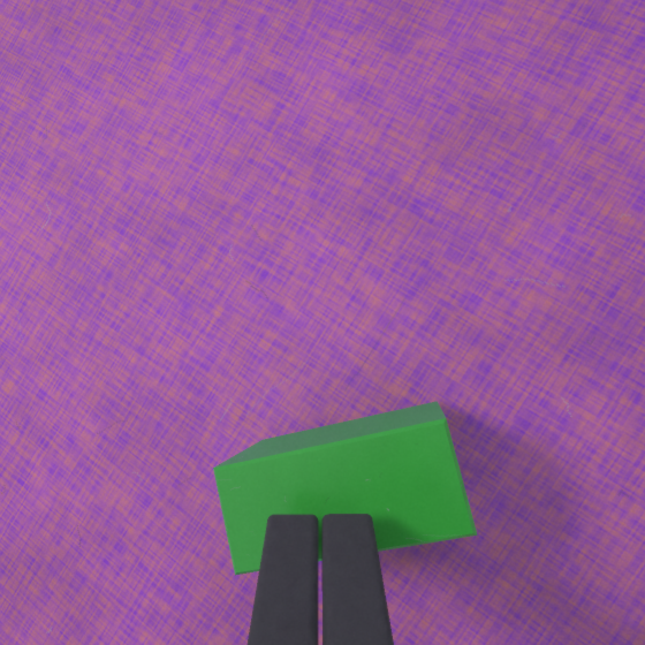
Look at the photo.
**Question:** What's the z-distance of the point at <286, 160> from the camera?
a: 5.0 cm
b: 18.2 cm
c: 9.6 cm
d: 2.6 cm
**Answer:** b

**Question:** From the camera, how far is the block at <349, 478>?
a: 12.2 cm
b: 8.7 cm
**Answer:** a

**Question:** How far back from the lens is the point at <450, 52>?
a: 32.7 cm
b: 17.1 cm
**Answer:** b

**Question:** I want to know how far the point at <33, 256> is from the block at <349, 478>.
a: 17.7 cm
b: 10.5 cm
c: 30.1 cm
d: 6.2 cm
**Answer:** a

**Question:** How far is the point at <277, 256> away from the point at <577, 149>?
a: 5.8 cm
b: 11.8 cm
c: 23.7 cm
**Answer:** b

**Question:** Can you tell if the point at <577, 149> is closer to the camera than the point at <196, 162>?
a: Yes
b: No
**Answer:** a

